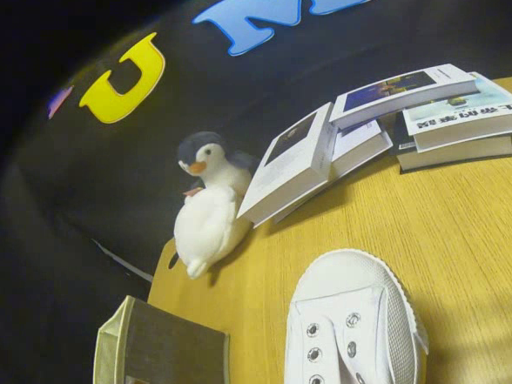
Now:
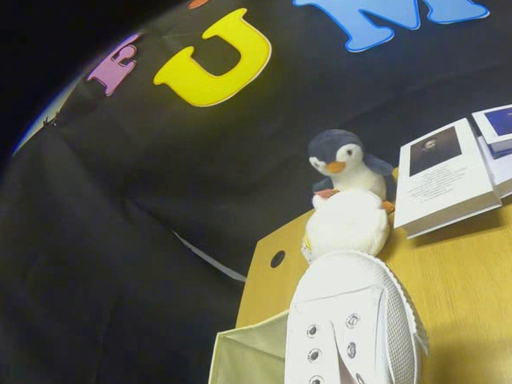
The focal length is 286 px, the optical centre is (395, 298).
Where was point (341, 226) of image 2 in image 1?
[197, 223]
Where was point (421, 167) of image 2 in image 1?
[275, 156]
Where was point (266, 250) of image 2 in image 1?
[168, 252]
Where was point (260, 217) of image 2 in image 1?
[165, 220]
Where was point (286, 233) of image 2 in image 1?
hidden
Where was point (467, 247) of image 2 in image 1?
[305, 231]
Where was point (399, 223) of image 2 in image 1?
[240, 213]
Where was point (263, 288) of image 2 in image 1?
[161, 289]
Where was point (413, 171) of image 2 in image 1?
[269, 160]
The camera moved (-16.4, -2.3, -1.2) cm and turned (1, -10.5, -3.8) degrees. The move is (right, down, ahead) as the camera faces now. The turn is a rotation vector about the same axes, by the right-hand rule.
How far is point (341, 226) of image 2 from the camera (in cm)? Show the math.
In image 1: (197, 223)
Lens distortion: too large to triangulate
Depth ≈ 46.2 cm
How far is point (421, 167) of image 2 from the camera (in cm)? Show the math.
In image 1: (275, 156)
Lens distortion: too large to triangulate
Depth ≈ 47.3 cm
